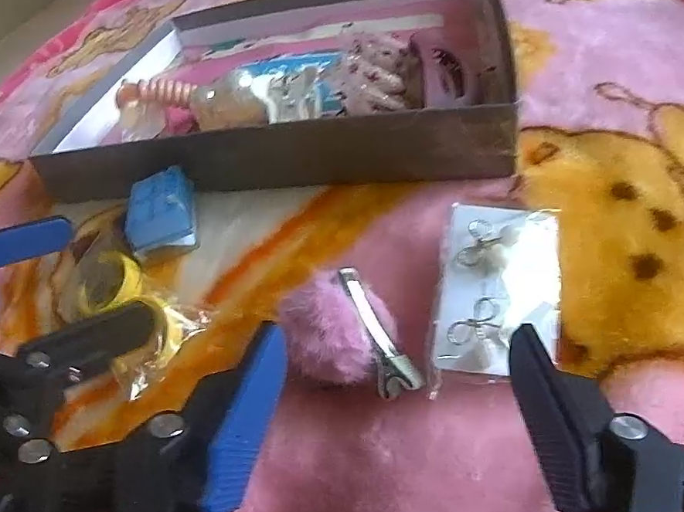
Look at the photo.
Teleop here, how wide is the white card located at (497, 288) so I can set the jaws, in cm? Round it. 4 cm
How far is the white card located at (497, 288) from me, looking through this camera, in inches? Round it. 6 in
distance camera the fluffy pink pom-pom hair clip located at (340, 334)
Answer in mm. 143 mm
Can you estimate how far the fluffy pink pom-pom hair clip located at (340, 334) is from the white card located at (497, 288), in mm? 54 mm
